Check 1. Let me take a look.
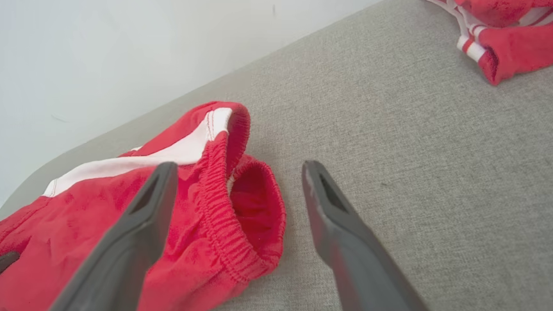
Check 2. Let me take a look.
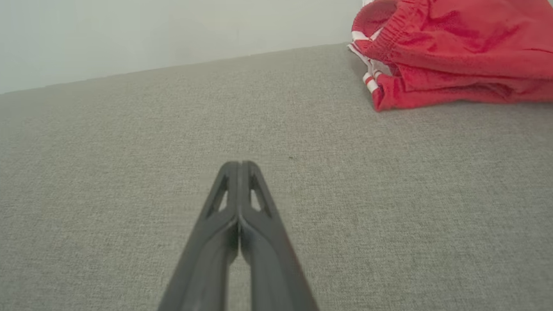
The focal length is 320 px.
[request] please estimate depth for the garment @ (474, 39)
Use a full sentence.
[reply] The range from the camera to the garment @ (474, 39) is 24.5 cm.
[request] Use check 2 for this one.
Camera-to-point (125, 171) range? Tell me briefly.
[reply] Along the camera's viewing axis, point (125, 171) is 24.1 cm out.
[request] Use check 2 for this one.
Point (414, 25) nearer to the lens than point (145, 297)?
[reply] no
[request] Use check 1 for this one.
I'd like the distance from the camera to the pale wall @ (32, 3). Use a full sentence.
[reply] Relative to the camera, the pale wall @ (32, 3) sits at a depth of 47.8 cm.
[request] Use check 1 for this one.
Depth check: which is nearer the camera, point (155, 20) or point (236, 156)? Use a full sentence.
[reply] Weighing point (155, 20) against point (236, 156) for camera distance, the nearer is point (236, 156).
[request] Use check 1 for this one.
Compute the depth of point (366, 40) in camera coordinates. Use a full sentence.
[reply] The distance from the camera to point (366, 40) comes out to 27.9 cm.
